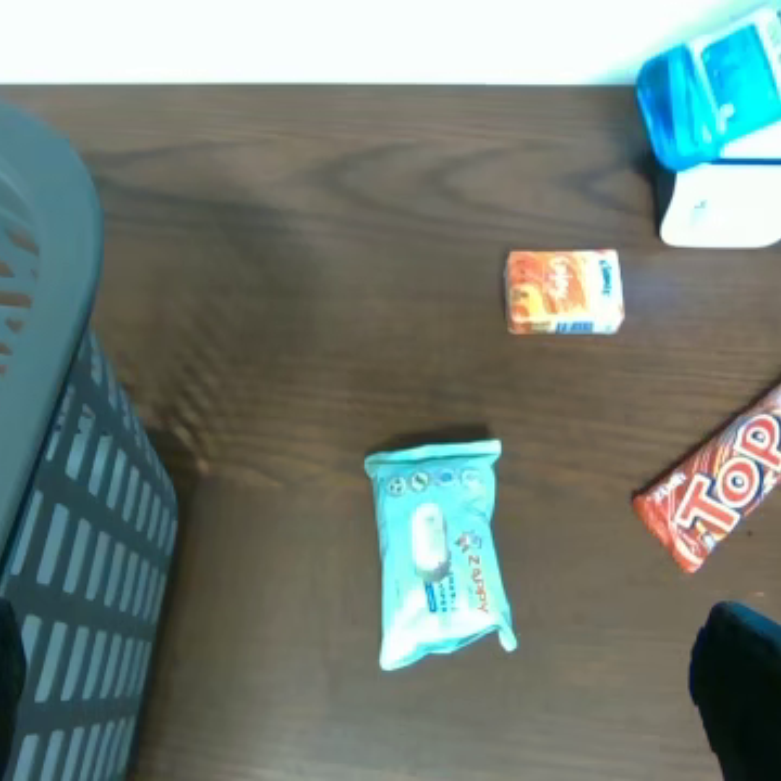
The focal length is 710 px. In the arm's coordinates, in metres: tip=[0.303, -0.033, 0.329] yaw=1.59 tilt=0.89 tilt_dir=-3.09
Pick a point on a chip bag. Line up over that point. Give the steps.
Chip bag: at (445, 608)
Where the gripper would land: (367, 700)
Gap right in the picture ≈ 0.044 m
Gap up in the picture ≈ 0.047 m
Picture right, in the arm's axes = (cos(yaw), sin(yaw)) = (cos(1.59), sin(1.59)) = (-0.019, 1.000)
Picture up, in the arm's axes = (-sin(yaw), cos(yaw)) = (-1.000, -0.019)
Move = gap right × picture right + gap up × picture up = 0.044 × (-0.019, 1.000) + 0.047 × (-1.000, -0.019) = (-0.048, 0.043) m
New position = tip + move = (0.303, -0.033) + (-0.048, 0.043) = (0.255, 0.010) m
Distance to move = √((-0.048)² + 0.043²) = 0.064 m
Lined up before moving (within 0.02 m)? 0.064 ≥ 0.02, so no
